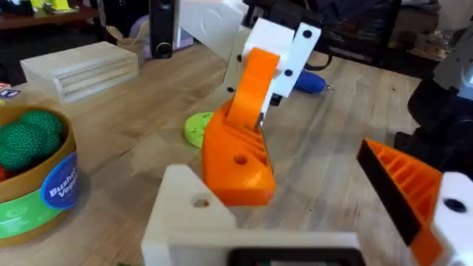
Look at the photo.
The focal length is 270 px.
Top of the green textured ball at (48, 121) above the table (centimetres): 10.9
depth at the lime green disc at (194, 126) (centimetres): 45.6
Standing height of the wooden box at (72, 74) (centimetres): 5.1
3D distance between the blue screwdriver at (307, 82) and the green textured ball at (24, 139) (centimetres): 54.1
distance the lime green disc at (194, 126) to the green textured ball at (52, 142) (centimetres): 21.0
